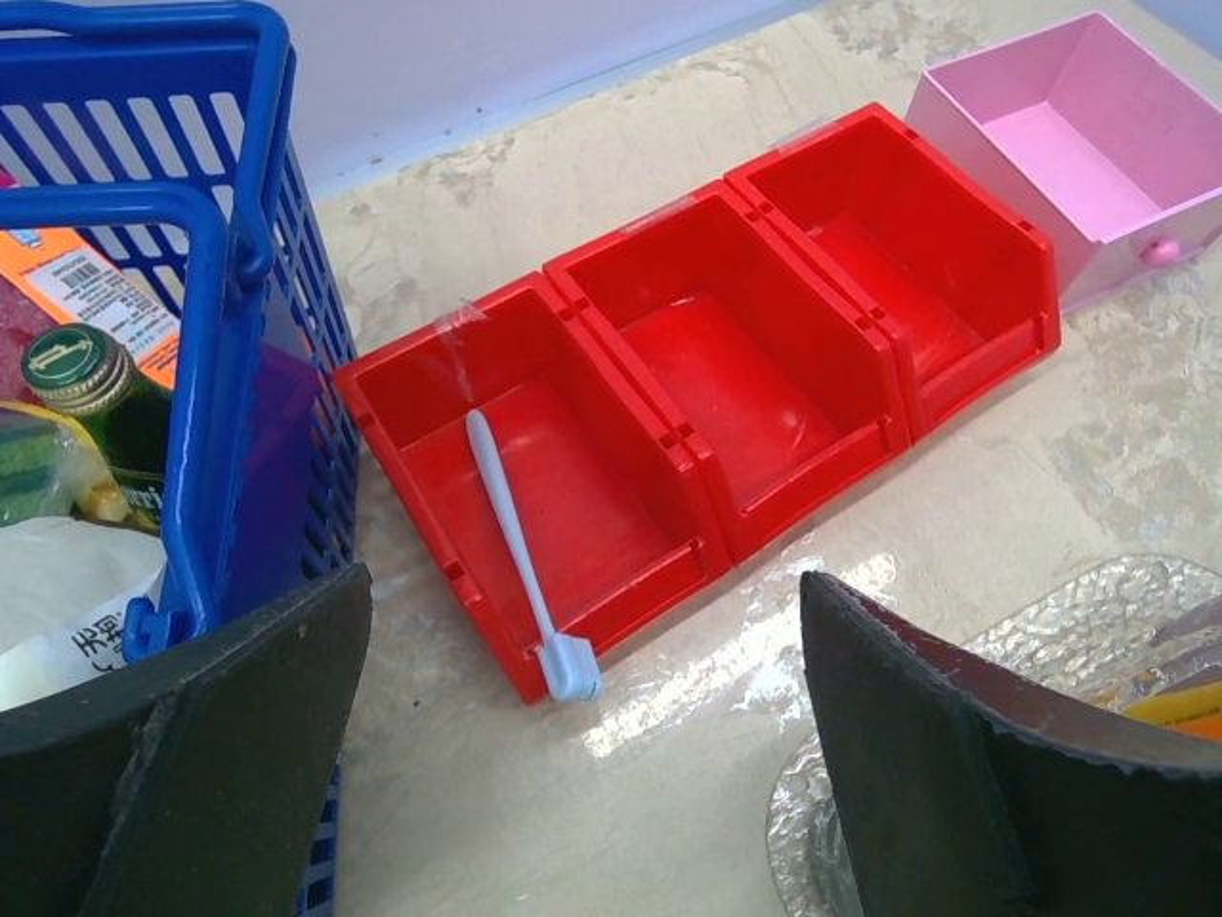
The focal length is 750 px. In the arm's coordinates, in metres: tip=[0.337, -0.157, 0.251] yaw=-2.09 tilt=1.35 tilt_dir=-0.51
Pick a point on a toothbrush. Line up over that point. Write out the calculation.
Toothbrush: at (512, 545)
Spot straight below the gripper: (614, 755)
Gap right in the image: about -0.049 m
Gap up in the image: about 0.092 m
Image right, in the arm's axes = (cos(yaw), sin(yaw)) = (cos(-2.09), sin(-2.09)) = (-0.496, -0.868)
Image up, in the arm's axes = (-sin(yaw), cos(yaw)) = (0.868, -0.496)
Move = gap right * image right + gap up * image up = -0.049 * (-0.496, -0.868) + 0.092 * (0.868, -0.496) = (0.104, -0.003) m
Target = tip + move = (0.337, -0.157) + (0.104, -0.003) = (0.441, -0.160) m
Distance to move = sqrt(0.104^2 + (-0.003)^2) = 0.104 m
Lined up to begin with (within 0.02 m)? 0.104 >= 0.02, so no
